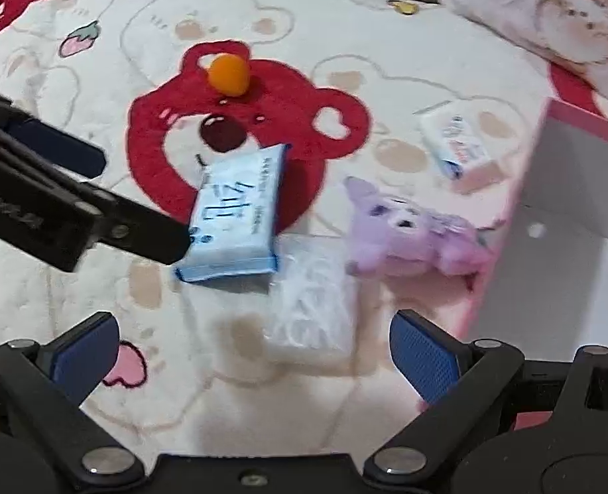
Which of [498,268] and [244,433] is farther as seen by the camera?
[498,268]

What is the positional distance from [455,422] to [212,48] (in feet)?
1.74

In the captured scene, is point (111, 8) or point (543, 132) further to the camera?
point (111, 8)

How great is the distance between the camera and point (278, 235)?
1.260 feet

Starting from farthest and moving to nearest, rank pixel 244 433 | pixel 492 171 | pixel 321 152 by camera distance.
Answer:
1. pixel 321 152
2. pixel 492 171
3. pixel 244 433

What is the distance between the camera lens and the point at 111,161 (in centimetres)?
43.4

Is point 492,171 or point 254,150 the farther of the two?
point 254,150

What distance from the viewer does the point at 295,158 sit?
0.42m

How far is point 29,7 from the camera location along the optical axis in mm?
614

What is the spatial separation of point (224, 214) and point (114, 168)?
0.453ft

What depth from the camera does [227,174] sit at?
397 mm

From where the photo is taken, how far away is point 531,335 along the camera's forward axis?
1.048 feet

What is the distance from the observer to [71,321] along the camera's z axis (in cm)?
33.7

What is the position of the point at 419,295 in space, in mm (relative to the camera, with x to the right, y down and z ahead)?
(83, 35, 347)

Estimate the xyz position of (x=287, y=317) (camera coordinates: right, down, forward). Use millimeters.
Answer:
(-10, 46, 322)

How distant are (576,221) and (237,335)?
281mm

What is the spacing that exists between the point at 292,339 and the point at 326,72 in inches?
11.29

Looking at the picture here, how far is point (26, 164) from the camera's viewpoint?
13.3 centimetres

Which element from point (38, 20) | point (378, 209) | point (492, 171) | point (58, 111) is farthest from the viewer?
point (38, 20)

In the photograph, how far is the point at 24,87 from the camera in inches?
19.92

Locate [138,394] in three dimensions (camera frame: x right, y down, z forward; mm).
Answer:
(-108, 101, 309)

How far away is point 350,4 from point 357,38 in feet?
0.22

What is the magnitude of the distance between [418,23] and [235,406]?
44.0 cm
